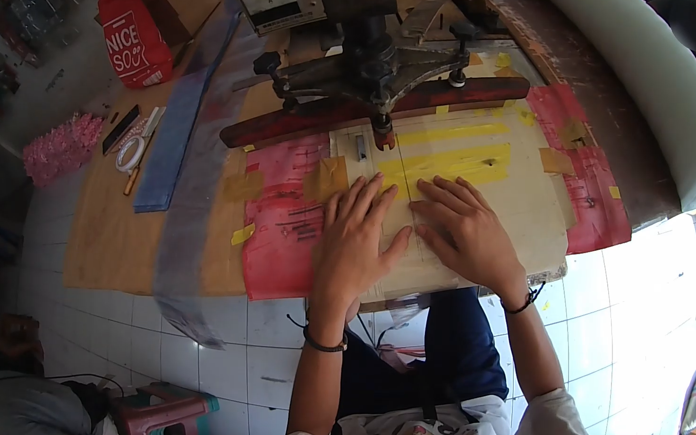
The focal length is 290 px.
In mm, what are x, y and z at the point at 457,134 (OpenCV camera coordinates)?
(164, -124, 400)

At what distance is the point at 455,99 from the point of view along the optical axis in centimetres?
37.4

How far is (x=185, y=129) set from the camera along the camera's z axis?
1.650 ft

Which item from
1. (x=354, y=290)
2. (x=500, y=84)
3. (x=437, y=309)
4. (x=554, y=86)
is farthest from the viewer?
(x=437, y=309)

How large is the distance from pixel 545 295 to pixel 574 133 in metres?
0.948

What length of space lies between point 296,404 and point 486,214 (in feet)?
1.175

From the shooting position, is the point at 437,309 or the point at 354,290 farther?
the point at 437,309

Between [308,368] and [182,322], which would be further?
[182,322]

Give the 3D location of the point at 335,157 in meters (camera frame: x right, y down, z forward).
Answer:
(-0.018, -0.089, 0.423)

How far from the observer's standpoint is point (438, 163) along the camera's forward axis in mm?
391

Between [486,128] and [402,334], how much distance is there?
0.917m

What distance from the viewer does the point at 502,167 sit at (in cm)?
37.0

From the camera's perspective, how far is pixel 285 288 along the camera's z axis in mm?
378

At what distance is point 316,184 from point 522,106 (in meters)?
0.365

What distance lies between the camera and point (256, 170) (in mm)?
444

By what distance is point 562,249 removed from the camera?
31.8cm

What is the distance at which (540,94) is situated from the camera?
40.0 cm

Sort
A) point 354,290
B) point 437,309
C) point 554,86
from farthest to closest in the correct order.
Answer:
point 437,309
point 554,86
point 354,290

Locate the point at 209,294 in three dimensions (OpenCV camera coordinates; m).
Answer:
(-0.206, 0.116, 0.387)

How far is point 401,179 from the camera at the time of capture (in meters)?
0.394

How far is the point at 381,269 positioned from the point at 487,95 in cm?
29.7

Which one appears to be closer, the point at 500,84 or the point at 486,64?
the point at 500,84

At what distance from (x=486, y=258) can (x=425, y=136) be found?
206 millimetres
